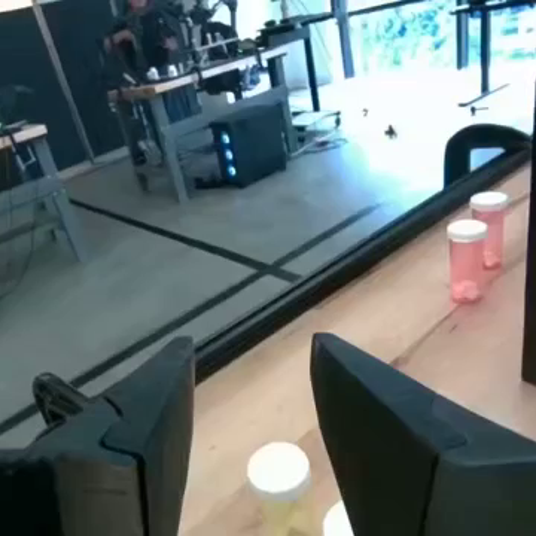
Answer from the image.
**Scanning the image left to right, which of the white round cap at 489,201 or the pale-pill bottle at 280,474 would the arm reach last?**
the white round cap

**Ranking the objects by how close they appear to the image's bottom edge, closest first, does the pale-pill bottle at 280,474 rank above the white round cap at 489,201?**
yes

**Moving from the pale-pill bottle at 280,474 to the white round cap at 489,201, does the horizontal pixel coordinate increase?**
yes

**If this photo were converted to a disparity image with closer points shown lighter, which would be lighter, the white round cap at 489,201 or the pale-pill bottle at 280,474?**
the pale-pill bottle

